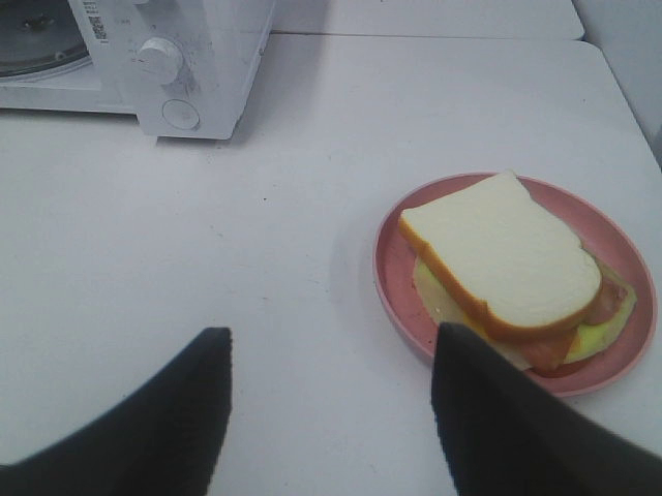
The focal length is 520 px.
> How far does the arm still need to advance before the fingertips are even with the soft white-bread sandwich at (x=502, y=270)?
22.1 cm
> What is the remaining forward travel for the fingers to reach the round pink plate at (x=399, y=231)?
28.1 cm
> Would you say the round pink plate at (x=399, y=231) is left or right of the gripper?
right
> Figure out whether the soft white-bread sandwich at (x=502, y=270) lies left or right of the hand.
right
